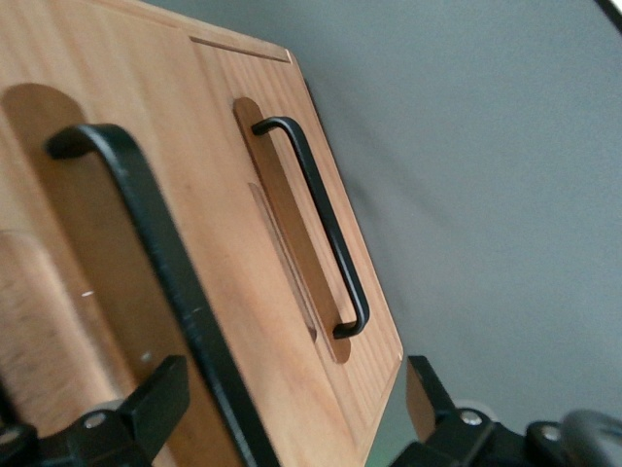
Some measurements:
So how far away from us is the point at [476, 369] in this picture?
Answer:
About 394 millimetres.
Along the viewing direction, how far away is the point at [455, 282]?
Answer:
About 377 millimetres from the camera.
Does the point at [312, 150] appear deeper in the image than the point at [162, 385]? Yes or no?
Answer:
yes
The point at [395, 166] closer than 900 millimetres to the lens? Yes or no?
Answer:
yes
Does the point at [249, 126] appear deeper in the image than the point at [338, 81]? Yes or no?
Answer:
no
Any idea how far the point at [476, 369] is from the point at [249, 126]?
Answer:
Roughly 334 millimetres in a straight line.
Between the point at [312, 150] and the point at [338, 81], how far is it?
Answer:
Around 79 millimetres, point to point.
How far are the point at [395, 166] and the point at [162, 385] from each other?
Answer:
302 millimetres
